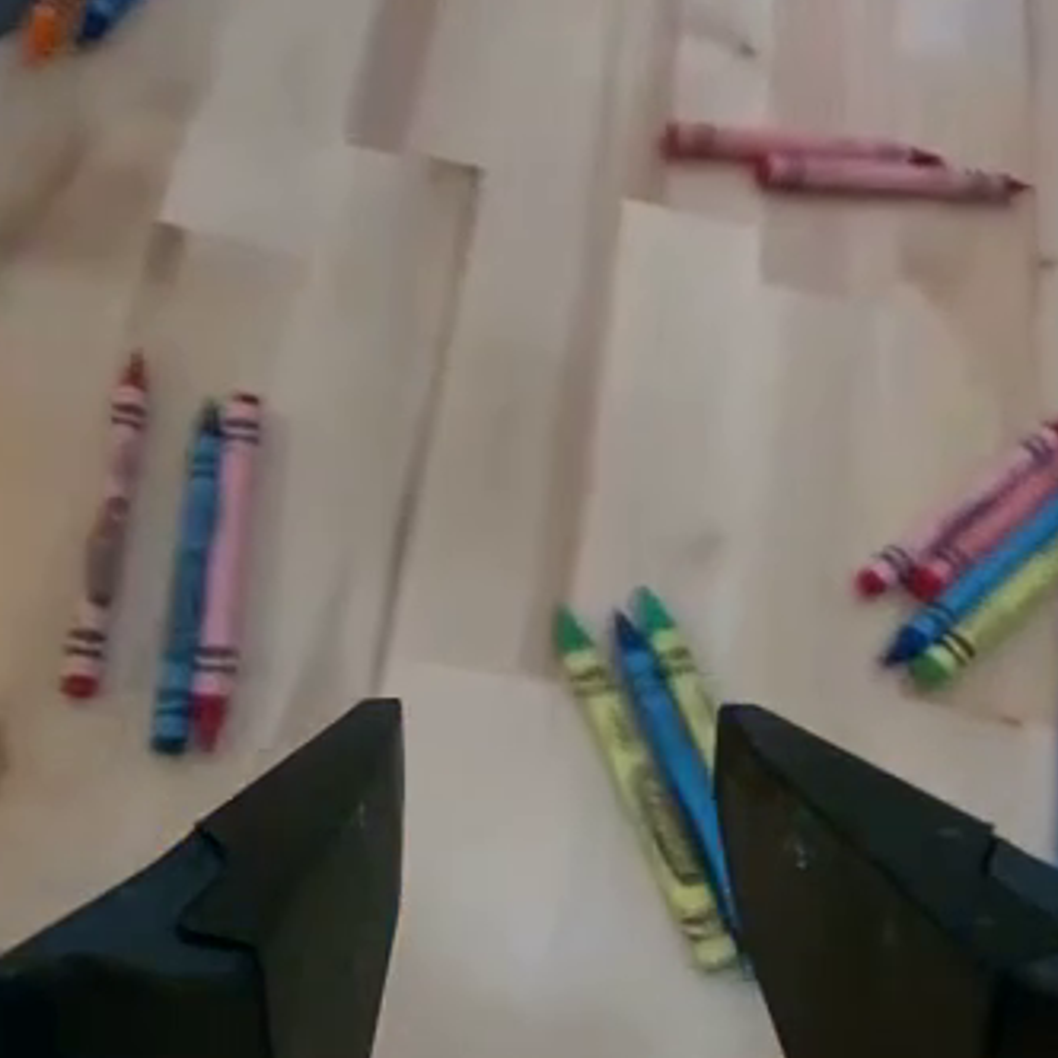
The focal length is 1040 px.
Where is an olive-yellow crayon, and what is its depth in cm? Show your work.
Position in the image: (642, 795)
Edges: (564, 611), (720, 967)
Apparent size = √((720 - 564)² + (967 - 611)²) = 389 px
Actual size ≈ 8.9 cm
Distance = focal length · actual size / apparent size = 1040 · 8.9 / 389 = 23.8 cm
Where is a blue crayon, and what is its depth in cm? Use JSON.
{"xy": [989, 575], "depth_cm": 27.5}
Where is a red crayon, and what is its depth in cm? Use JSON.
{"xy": [890, 568], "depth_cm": 27.1}
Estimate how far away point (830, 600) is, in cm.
27.2
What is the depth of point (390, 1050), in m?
0.221
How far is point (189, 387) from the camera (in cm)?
27.3
